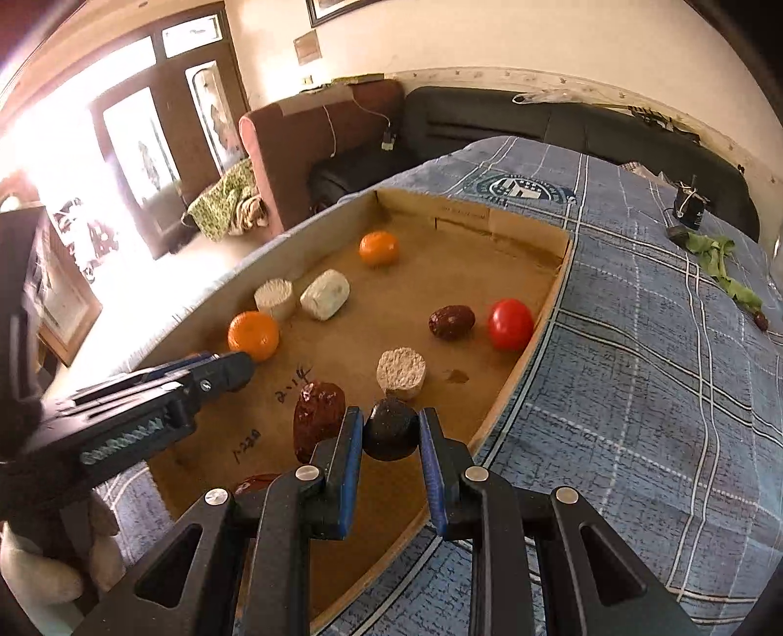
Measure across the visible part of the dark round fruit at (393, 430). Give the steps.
True span ≈ 2.5 cm
Opposite edges: (379, 460), (406, 403)
Span in the image = √((406 - 379)² + (460 - 403)²) = 63 px
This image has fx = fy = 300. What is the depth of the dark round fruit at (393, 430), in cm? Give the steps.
Depth = focal length · true span / span in the image = 300 · 2.5 / 63 = 11.9 cm
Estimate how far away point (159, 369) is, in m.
0.136
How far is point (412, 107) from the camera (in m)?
1.251
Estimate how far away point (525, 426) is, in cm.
14.5
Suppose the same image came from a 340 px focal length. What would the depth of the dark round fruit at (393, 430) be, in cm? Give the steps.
Depth = focal length · true span / span in the image = 340 · 2.5 / 63 = 13.5 cm
